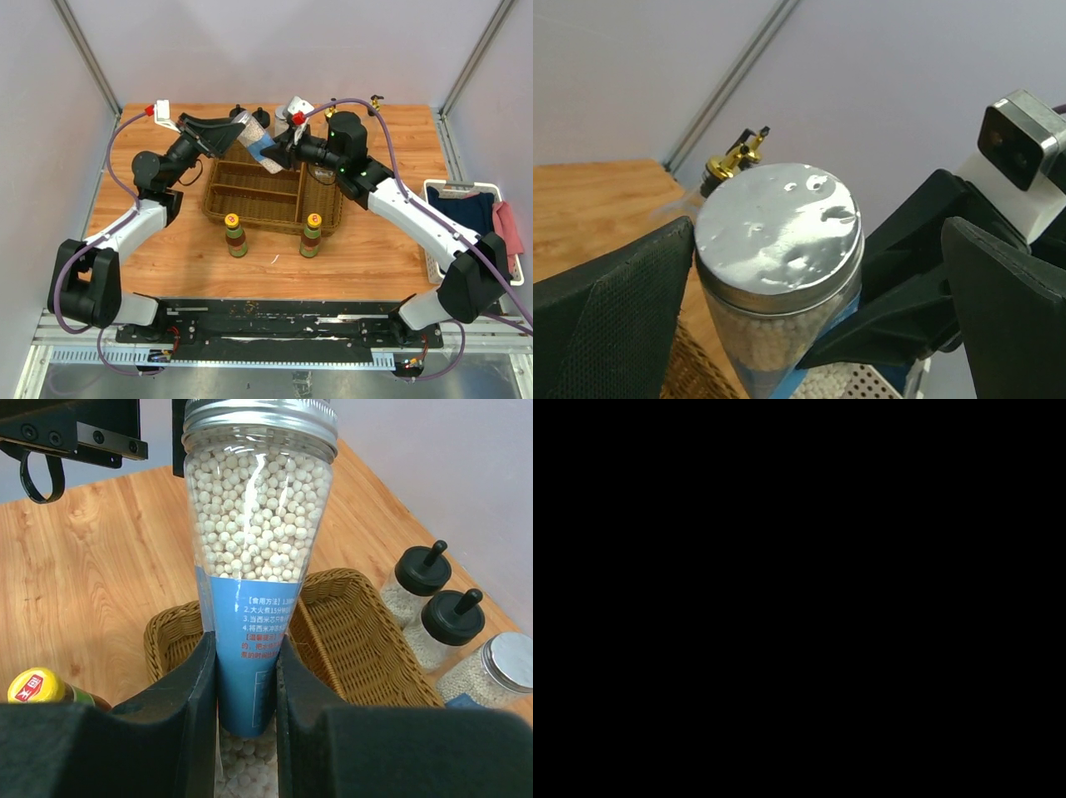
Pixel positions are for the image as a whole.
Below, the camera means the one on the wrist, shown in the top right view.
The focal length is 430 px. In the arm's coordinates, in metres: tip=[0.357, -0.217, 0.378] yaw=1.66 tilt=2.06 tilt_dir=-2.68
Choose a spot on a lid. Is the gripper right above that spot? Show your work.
Lid: at (780, 216)
Going straight down, the gripper lands at: (821, 218)
Offset right in the image ≈ -0.012 m
Offset up in the image ≈ -0.005 m
Image right, in the arm's axes = (cos(yaw), sin(yaw)) = (cos(1.66), sin(1.66)) = (-0.089, 0.996)
Image up, in the arm's axes = (-sin(yaw), cos(yaw)) = (-0.996, -0.089)
Move = offset right × image right + offset up × image up = -0.012 × (-0.089, 0.996) + (-0.005) × (-0.996, -0.089) = (0.006, -0.012) m
New position = tip + move = (0.357, -0.217) + (0.006, -0.012) = (0.363, -0.229) m
Length of the move = √(0.006² + (-0.012)²) = 0.013 m
Lined up (within 0.02 m)? 0.013 < 0.02, so yes
